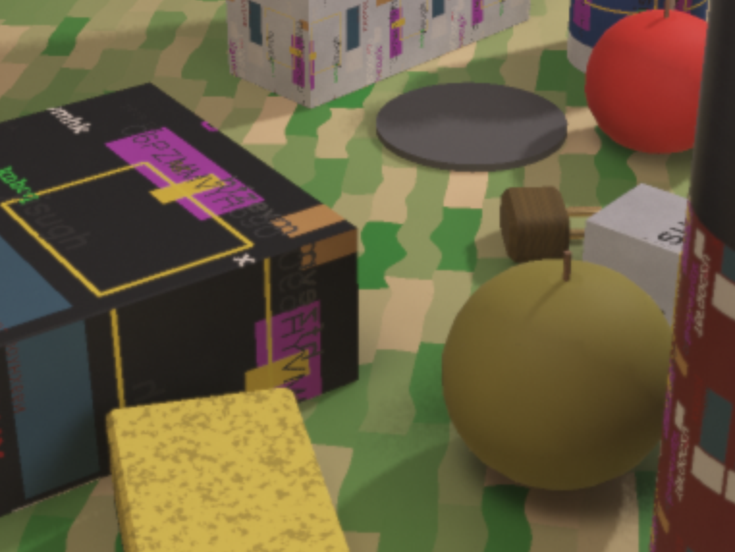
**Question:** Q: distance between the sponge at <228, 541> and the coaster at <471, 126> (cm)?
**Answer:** It's about 36.7 centimetres.

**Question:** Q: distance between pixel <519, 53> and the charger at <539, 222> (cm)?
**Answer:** It's about 22.5 centimetres.

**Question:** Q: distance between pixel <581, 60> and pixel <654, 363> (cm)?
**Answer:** It's about 36.2 centimetres.

